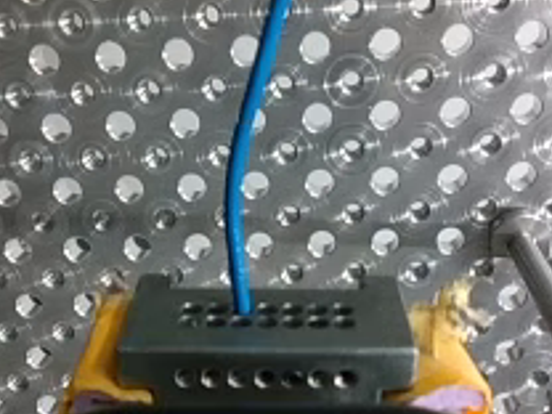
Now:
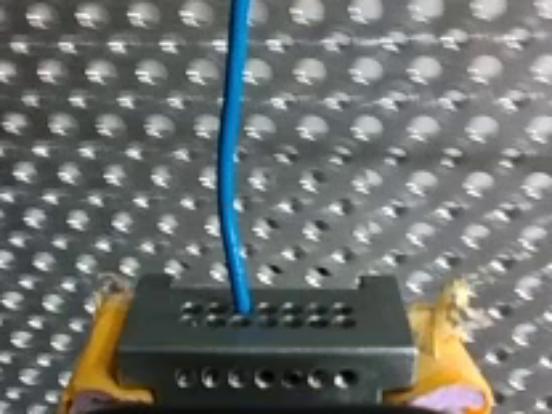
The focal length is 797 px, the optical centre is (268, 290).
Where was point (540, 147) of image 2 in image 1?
[191, 205]
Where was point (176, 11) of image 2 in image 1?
out of view
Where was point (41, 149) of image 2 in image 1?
out of view
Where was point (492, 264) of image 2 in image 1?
hidden
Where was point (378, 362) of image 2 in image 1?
moved
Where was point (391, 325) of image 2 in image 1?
on the gripper
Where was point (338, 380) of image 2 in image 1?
moved
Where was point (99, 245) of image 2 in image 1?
out of view
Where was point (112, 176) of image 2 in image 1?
out of view
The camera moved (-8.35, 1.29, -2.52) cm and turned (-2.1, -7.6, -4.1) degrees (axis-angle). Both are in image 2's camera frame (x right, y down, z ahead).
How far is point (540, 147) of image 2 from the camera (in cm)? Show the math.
Match in image 1: (191, 205)
Lens distortion: small
With the camera's turn undone = (191, 205) rotated by (2.1, 7.6, 4.1) degrees = (304, 174)
Disparity in x = 304 - 540 = -236 px
Pixels from centre = 304 - 268 = 36 px
Depth = (focal length * move right - pixels from centre * move ahead) / disparity = (797 * (-8.35) - 36 * (-2.52)) / (-236) = (-6654.95 - (-90.72)) / (-236) = -6564.23 / (-236) = 27.8 cm
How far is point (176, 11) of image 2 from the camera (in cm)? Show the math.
Match in image 1: out of view, so can't triangulate
Estimated depth ~ 28.9 cm
